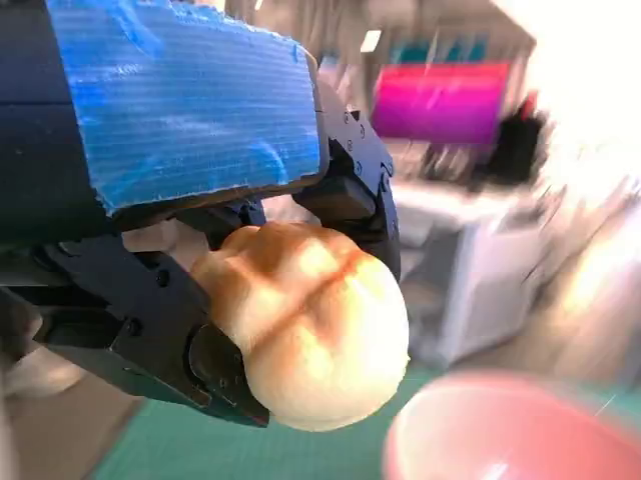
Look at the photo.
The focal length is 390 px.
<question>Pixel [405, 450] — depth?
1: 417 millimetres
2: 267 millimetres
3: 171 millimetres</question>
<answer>2</answer>
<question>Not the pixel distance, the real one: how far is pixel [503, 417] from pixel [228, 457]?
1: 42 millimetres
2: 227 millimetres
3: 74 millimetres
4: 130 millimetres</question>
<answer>2</answer>
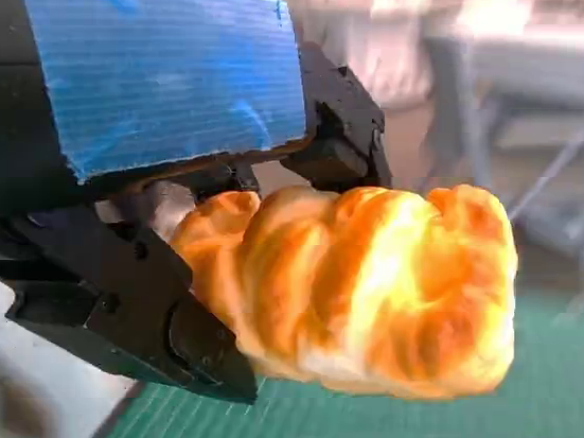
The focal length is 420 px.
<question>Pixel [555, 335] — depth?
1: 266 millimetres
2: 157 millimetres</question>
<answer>1</answer>
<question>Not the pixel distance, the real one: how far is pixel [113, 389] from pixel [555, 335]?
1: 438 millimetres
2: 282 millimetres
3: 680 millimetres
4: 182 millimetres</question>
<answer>2</answer>
